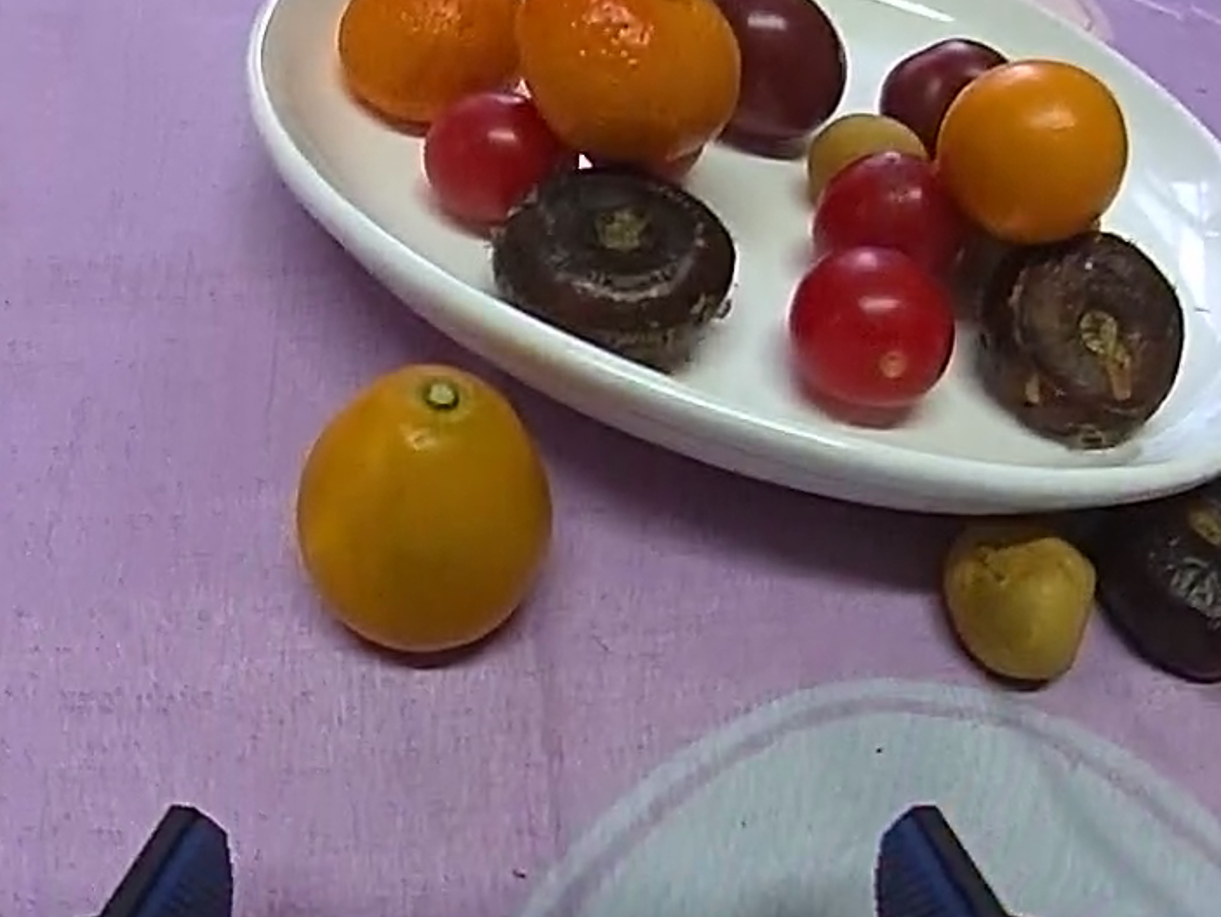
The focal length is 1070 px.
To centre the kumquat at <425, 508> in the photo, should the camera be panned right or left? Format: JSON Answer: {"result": "left"}
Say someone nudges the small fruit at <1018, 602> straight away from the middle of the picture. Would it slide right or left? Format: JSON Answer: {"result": "right"}
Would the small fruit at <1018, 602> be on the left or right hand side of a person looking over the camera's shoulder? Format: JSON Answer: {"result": "right"}
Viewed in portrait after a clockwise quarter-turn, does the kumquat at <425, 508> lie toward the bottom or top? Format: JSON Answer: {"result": "top"}
